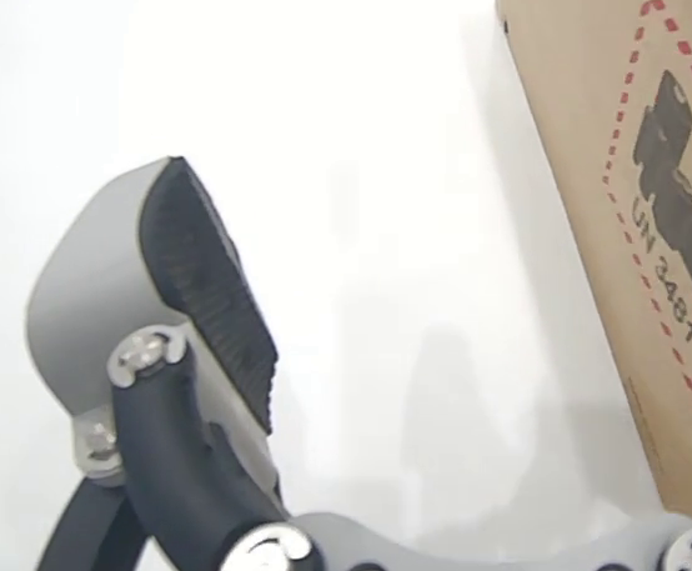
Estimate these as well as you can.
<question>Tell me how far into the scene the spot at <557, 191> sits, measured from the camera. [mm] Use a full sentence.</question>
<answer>Seen from the camera, the spot at <557, 191> lies at a depth of 274 mm.</answer>
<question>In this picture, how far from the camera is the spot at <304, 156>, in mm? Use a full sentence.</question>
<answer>The distance from the camera to the spot at <304, 156> is 310 mm.</answer>
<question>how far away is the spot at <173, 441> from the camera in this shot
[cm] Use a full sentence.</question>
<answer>Relative to the camera, the spot at <173, 441> sits at a depth of 8.1 cm.</answer>
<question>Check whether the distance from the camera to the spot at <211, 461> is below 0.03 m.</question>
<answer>Nope</answer>
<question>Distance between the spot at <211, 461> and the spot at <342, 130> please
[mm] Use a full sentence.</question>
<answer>The direct distance between the spot at <211, 461> and the spot at <342, 130> works out to 255 mm.</answer>
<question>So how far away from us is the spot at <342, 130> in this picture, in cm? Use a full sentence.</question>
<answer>In this image, the depth of the spot at <342, 130> is roughly 31.3 cm.</answer>
